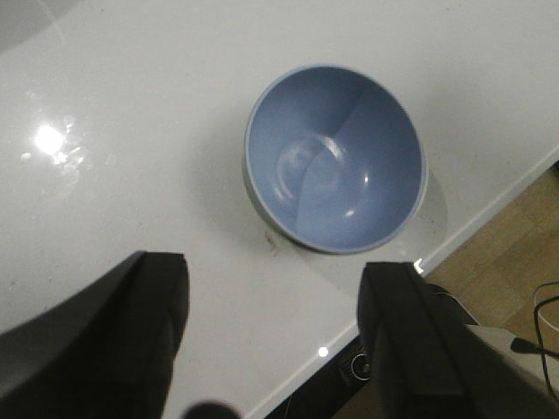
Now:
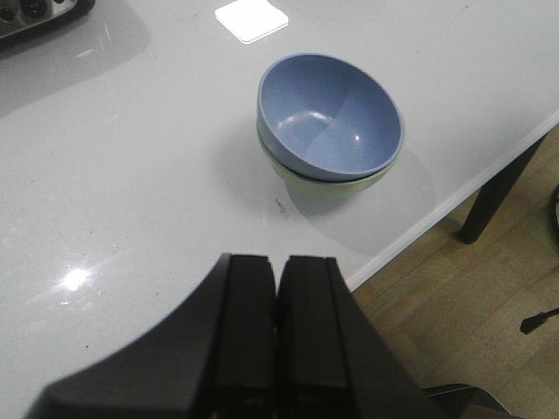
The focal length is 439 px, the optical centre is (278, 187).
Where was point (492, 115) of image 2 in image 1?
[527, 112]
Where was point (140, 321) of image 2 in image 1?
hidden
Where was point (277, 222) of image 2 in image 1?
[266, 261]
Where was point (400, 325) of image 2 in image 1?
hidden
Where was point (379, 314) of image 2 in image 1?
hidden
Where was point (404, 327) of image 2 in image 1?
hidden
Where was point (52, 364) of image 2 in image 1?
out of view
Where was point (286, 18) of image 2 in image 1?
out of view
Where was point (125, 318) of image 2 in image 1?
hidden
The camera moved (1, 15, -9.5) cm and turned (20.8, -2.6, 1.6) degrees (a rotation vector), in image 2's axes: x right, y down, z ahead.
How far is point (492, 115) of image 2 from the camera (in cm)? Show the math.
Same point in image 1: (527, 112)
Lens distortion: small
Corrected for the turn = (527, 112) rotated by (-20.8, 2.6, -1.6) degrees = (555, 266)
Disparity in y = 266 − 115 = 151 px
Pixels from centre = 266 − 187 = 79 px
Depth = (focal length × move down − pixels from centre × move ahead) / disparity = (439 × 15 − 79 × (-9.5)) / 151 = (6585 − (-750.5)) / 151 = 7335.5 / 151 = 48.6 cm
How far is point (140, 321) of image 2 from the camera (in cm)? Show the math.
Same point in image 1: hidden, so can't triangulate
Depth ≈ 35.2 cm
